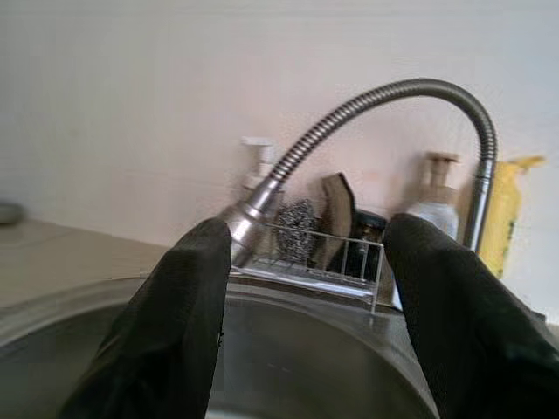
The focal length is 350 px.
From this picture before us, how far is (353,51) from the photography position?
44.3 cm

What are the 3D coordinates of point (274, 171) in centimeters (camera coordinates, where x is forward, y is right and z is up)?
(25.3, -0.2, 2.4)

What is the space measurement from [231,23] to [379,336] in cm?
43.8

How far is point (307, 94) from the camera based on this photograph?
46.4 cm

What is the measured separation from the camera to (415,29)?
420 millimetres

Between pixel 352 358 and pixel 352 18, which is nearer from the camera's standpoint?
pixel 352 358

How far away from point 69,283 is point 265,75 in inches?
13.98

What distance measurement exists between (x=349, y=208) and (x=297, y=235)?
0.257 feet

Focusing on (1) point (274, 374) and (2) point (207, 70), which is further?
(2) point (207, 70)

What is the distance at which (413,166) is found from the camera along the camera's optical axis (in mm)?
435

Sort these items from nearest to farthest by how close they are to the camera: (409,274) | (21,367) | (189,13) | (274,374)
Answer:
(409,274), (21,367), (274,374), (189,13)

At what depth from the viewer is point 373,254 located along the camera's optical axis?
406 mm

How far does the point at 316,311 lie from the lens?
0.399 meters

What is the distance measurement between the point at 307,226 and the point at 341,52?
0.225m

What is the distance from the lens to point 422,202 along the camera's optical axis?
0.393m

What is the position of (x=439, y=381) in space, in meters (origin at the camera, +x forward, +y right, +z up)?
(0.070, 0.033, -0.035)

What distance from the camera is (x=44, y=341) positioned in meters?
0.327
